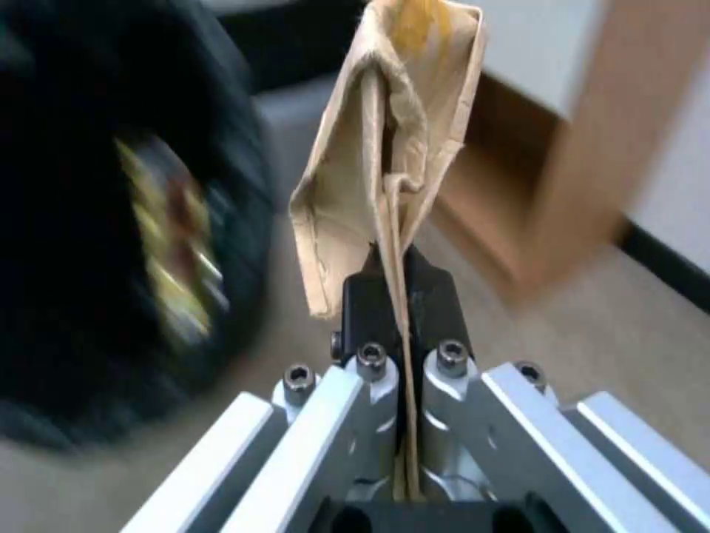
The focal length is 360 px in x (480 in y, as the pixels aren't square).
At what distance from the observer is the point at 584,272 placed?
0.71 meters

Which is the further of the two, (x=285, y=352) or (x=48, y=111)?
(x=285, y=352)

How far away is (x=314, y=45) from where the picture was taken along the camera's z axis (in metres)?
0.72

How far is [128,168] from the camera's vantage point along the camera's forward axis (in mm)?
364

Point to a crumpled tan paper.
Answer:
(385, 155)

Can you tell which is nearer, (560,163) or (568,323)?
(560,163)

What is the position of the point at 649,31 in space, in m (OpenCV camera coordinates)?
(0.384, -0.231, 0.469)

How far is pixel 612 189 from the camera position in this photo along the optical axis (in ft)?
2.05

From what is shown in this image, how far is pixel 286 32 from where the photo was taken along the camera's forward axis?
67.3cm

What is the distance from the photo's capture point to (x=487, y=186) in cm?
76.9

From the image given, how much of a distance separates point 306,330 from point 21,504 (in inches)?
15.65

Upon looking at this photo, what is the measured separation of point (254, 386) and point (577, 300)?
0.59 m

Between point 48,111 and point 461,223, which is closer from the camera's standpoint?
point 48,111

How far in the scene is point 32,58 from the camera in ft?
0.94

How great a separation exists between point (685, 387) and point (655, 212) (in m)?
0.27

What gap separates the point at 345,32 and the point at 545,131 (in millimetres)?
484

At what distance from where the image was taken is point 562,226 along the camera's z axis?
0.59m

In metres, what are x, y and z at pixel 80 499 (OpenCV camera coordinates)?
(-0.348, 0.220, 0.452)
